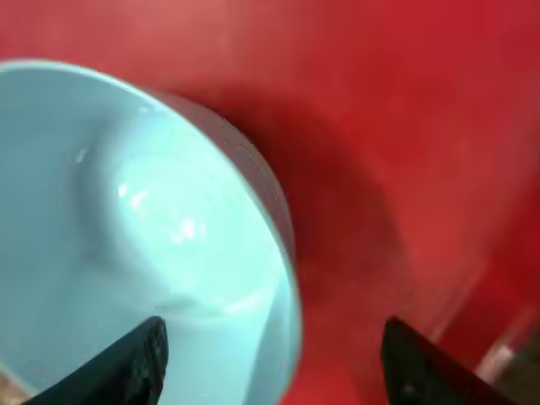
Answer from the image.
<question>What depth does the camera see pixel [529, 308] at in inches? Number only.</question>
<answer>5.1</answer>
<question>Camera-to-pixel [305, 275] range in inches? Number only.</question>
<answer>5.9</answer>
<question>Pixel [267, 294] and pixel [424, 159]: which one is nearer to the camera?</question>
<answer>pixel [424, 159]</answer>
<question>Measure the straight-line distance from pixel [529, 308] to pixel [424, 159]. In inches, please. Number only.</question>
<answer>2.7</answer>
